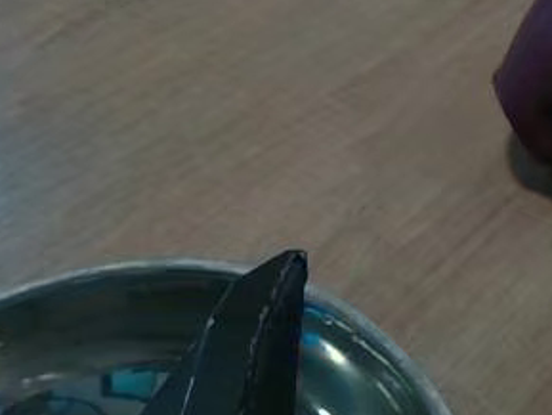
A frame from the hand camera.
**In three-dimensional space, how far apart are pixel (331, 287) and pixel (285, 10) in inches? Answer in JSON.**
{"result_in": 8.6}

**Please tell me the depth of pixel (285, 10) as seen from the camera. Use inches. Answer in JSON.**
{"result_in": 18.3}

**Which is closer: pixel (274, 196), pixel (365, 389)? Answer in JSON.**
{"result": "pixel (365, 389)"}

